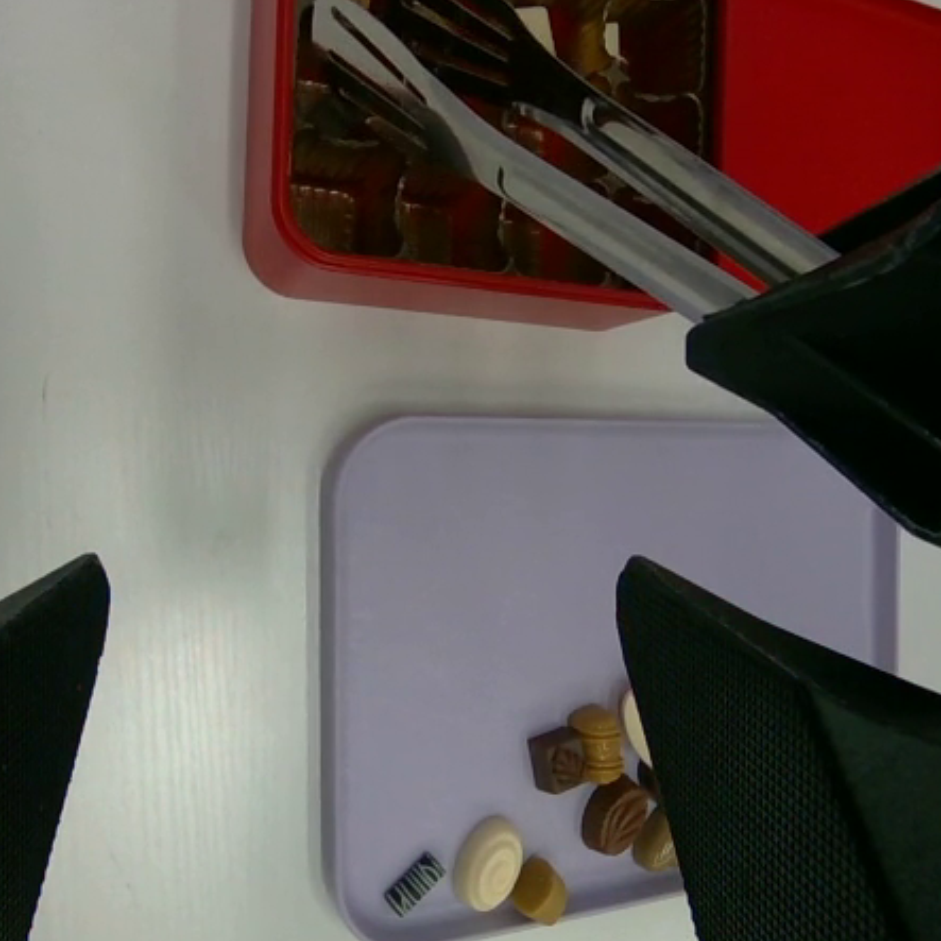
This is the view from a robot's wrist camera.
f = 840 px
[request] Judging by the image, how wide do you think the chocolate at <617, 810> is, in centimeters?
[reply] 2.5 cm
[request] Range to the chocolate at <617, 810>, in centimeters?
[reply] 36.8 cm
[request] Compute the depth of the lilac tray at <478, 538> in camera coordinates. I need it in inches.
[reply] 14.2 in
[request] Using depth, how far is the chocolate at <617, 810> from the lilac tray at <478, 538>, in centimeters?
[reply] 13.7 cm
